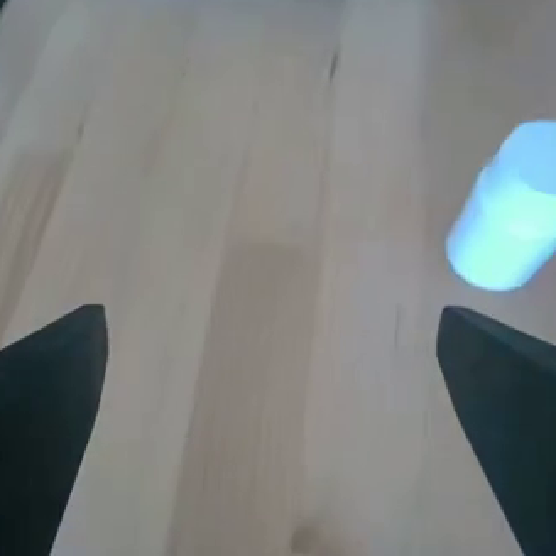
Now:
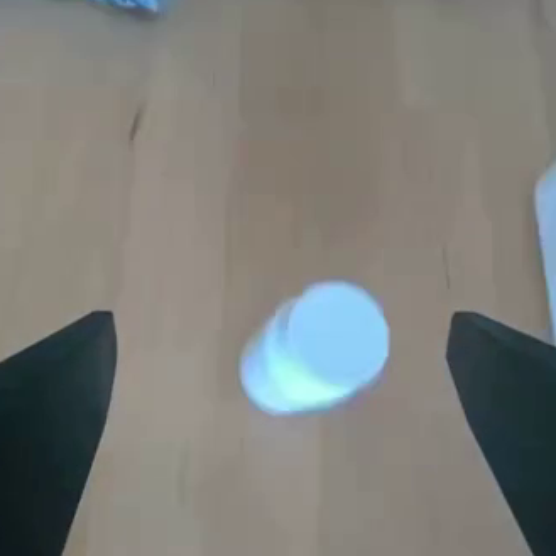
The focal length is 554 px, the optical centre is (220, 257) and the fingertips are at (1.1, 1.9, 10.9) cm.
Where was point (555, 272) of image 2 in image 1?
out of view
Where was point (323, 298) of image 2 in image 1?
[533, 132]
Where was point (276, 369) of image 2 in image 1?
[493, 207]
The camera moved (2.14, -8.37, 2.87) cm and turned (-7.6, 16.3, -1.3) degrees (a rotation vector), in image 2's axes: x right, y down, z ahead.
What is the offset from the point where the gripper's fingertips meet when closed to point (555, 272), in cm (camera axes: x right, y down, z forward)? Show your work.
In image 1: out of view, so can't triangulate
Depth: about 27.8 cm
Right of the camera: about 17.0 cm
Down from the camera: about 0.8 cm
From the fingertips = (right, down, depth) - fingertips = (17.0, 0.8, 27.8) - (1.1, 1.9, 10.9) = (15.9, -1.1, 16.9) cm
Between the fingers? no
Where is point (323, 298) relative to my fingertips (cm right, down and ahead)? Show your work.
In image 1: (533, 132)
Lens distortion: small
Corrected for the turn = (533, 132) rotated by (7.6, -16.3, 1.3) degrees = (360, 75)
Parallax in y = 75 - 298 = -223 px
Pixels from centre = 75 - 257 = -182 px
Depth = (focal length * move down - pixels from centre * move ahead) / parallax = (554 * (-8.37) - (-182) * 2.87) / (-223) = (-4636.98 - (-522.34)) / (-223) = -4114.64 / (-223) = 18.5 cm
Right of the camera = (x - centre x) * depth / focal length = (323 - 220) * 18.5 / 554 = 3.4 cm
Down from the camera = (y - centre y) * depth / focal length = (298 - 257) * 18.5 / 554 = 1.4 cm
From the fingertips = (right, down, depth) - fingertips = (3.4, 1.4, 18.5) - (1.1, 1.9, 10.9) = (2.3, -0.5, 7.6) cm
Between the fingers? no
